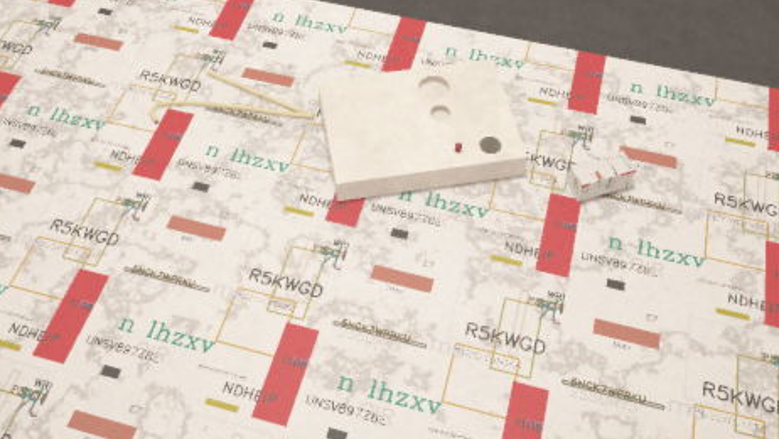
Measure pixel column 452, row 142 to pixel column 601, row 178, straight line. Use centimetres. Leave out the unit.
16

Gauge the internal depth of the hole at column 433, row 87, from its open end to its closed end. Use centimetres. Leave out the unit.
1

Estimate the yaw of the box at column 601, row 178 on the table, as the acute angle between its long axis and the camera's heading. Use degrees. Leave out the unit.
69

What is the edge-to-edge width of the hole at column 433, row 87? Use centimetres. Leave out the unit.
4

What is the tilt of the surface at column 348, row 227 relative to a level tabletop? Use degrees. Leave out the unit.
0

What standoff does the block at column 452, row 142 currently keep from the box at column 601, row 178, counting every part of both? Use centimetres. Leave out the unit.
5

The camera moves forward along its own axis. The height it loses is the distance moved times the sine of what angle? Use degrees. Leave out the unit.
56

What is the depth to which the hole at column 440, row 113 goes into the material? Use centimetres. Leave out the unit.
1

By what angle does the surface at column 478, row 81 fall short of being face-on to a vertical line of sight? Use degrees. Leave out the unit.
0

